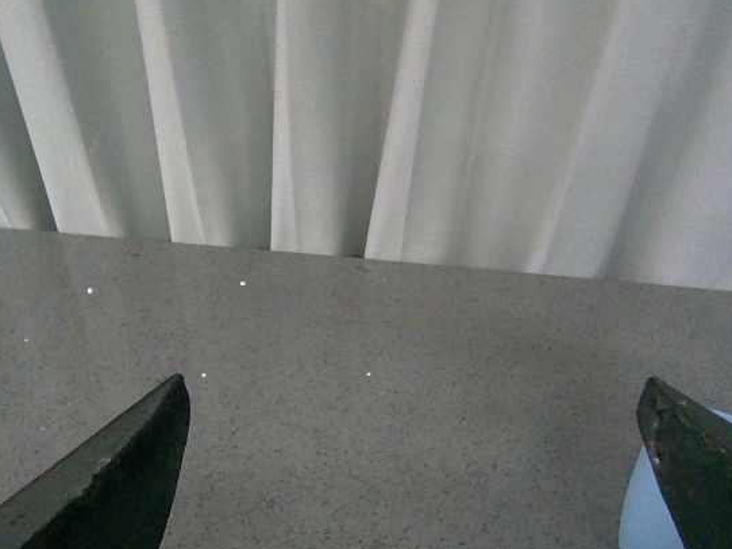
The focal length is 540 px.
From the lens, the spot at x=162, y=500 is about 3.4 inches away.
Seen from the camera, of the spot at x=369, y=452 and the spot at x=284, y=256 the further one is the spot at x=284, y=256.
The spot at x=480, y=296 appears at a camera distance of 23.9 inches.
Measured from the camera, the spot at x=604, y=238 is 24.9 inches away.
The scene depth at the spot at x=589, y=139 is 22.4 inches.
The range from the camera to the spot at x=222, y=149 is 24.3 inches.
